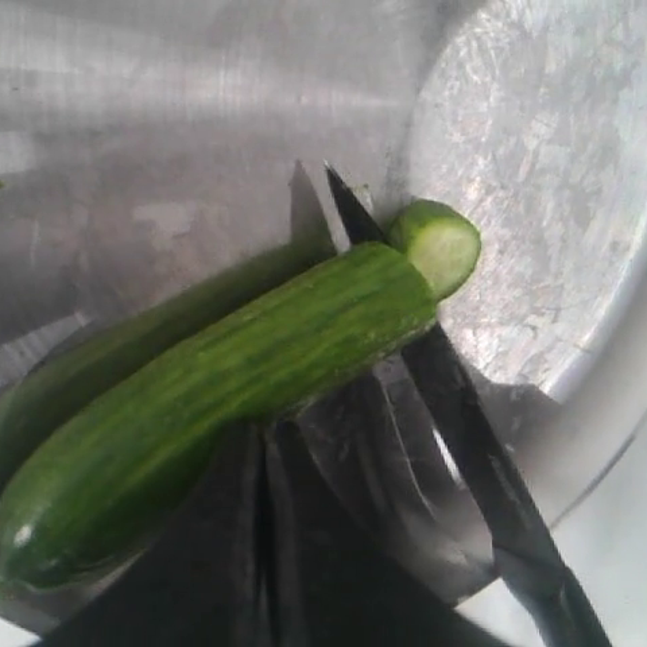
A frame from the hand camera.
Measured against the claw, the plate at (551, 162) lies right.
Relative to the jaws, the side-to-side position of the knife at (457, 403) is 4.6 cm to the right.
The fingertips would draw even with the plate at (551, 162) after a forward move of 7.9 cm.
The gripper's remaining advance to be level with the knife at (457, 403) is 3.4 cm.
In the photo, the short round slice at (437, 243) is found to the right of the gripper.
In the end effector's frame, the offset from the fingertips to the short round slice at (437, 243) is 3.9 cm to the right, 3.1 cm up and 4.1 cm forward.
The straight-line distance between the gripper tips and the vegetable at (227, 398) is 1.8 cm.
